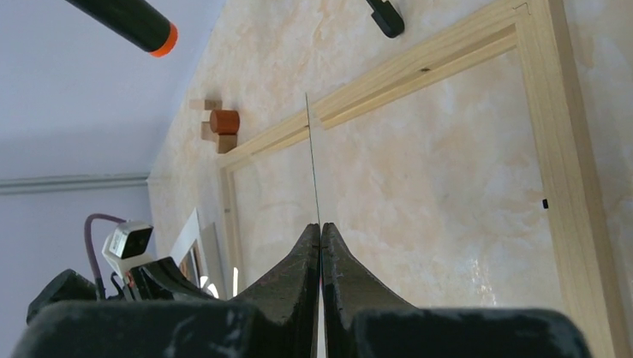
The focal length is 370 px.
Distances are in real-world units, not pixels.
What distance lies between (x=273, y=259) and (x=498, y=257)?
27.3 cm

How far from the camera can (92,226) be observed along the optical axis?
1.00m

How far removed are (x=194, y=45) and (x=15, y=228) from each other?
2.306 ft

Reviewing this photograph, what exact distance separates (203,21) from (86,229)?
0.71 meters

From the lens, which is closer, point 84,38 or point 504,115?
point 504,115

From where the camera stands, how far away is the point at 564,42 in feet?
0.51

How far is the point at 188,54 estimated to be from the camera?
0.61m

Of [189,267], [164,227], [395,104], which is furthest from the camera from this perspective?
[164,227]

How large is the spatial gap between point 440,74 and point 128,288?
1.437ft

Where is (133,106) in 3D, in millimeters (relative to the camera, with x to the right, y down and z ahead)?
(-356, -141, 732)

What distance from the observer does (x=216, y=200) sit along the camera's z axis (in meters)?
0.57

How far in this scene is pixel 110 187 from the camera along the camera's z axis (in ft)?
3.44

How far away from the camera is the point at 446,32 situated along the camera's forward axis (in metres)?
0.20

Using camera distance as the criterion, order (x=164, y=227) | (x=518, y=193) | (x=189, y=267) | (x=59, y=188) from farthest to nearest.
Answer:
(x=59, y=188)
(x=164, y=227)
(x=189, y=267)
(x=518, y=193)

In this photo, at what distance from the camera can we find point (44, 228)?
0.94m

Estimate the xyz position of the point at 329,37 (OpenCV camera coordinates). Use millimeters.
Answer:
(11, -118, 308)

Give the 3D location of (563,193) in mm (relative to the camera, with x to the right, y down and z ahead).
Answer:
(105, 6, 152)

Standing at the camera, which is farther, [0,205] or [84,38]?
[0,205]

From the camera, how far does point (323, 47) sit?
0.32m

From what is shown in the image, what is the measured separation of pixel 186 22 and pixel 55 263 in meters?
0.74

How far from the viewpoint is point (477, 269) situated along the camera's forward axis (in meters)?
0.20
